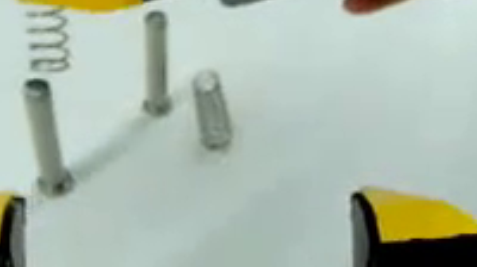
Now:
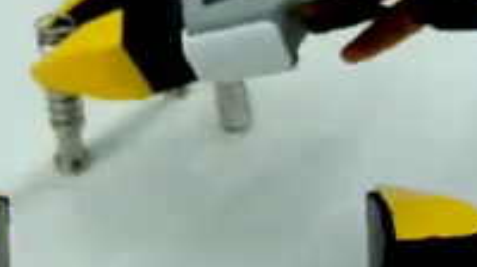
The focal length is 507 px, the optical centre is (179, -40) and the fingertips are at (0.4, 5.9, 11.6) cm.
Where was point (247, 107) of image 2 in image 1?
[227, 123]
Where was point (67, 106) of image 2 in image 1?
[49, 130]
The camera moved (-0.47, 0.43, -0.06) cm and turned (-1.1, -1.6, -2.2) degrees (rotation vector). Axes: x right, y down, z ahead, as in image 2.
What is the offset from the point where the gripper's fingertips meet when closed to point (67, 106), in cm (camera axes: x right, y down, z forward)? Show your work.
In image 1: (49, 130)
Lens distortion: too large to triangulate
Depth ≈ 19.9 cm
Right of the camera ≈ -4.6 cm
Down from the camera ≈ 6.0 cm
From the fingertips = (right, down, depth) - fingertips = (-4.6, 6.0, 19.9) - (0.4, 5.9, 11.6) = (-5.0, 0.1, 8.3) cm
Would the fingertips close on that exact spot? no
